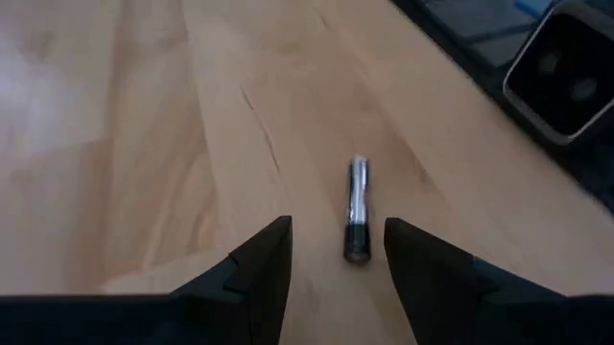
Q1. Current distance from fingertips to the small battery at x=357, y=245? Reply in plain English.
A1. Straight-line range from the fingertips to the small battery at x=357, y=245: 0.012 meters.

